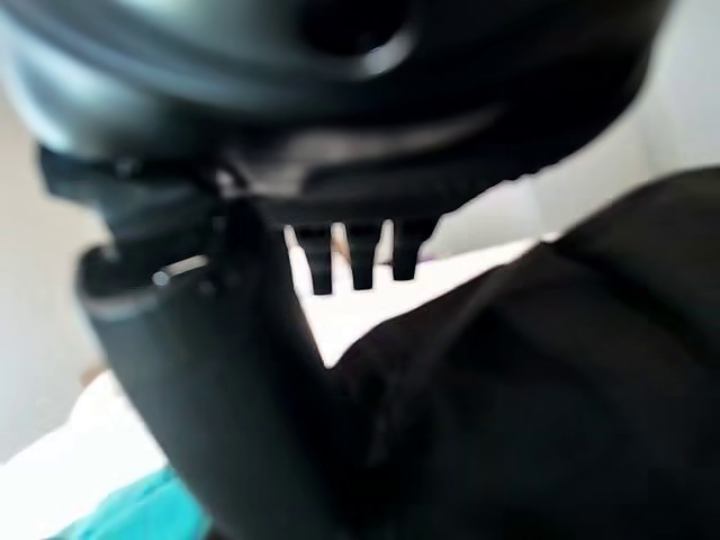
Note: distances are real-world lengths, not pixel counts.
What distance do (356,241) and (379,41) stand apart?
80 millimetres

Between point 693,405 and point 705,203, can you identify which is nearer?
point 693,405

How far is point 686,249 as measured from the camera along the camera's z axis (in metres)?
0.142

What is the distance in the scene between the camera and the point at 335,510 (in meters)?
0.094

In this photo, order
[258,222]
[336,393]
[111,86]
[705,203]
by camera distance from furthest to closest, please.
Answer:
[705,203] → [336,393] → [258,222] → [111,86]

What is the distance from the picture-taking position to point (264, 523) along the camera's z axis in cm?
8.1

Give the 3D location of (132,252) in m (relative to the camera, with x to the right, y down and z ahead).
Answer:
(-0.039, -0.005, 0.059)

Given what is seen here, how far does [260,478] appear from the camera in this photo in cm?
7.6

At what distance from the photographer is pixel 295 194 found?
6.3cm

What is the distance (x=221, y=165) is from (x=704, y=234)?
0.191 meters

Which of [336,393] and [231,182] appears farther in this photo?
[336,393]

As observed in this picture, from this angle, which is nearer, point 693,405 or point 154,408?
point 154,408

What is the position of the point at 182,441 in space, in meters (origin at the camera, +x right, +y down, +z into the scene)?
(-0.035, 0.032, 0.067)

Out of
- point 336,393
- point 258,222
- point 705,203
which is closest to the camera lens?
point 258,222

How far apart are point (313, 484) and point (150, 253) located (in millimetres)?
66

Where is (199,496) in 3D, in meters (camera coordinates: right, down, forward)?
(-0.035, 0.048, 0.075)

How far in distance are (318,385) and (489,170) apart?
0.062 m

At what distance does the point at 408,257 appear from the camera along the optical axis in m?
0.130

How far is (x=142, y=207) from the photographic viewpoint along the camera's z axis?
0.182 ft

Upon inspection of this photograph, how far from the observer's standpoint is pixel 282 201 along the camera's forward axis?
0.065 metres

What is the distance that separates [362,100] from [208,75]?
0.068 feet

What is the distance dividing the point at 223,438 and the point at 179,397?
0.013 m

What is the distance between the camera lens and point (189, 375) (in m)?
0.061
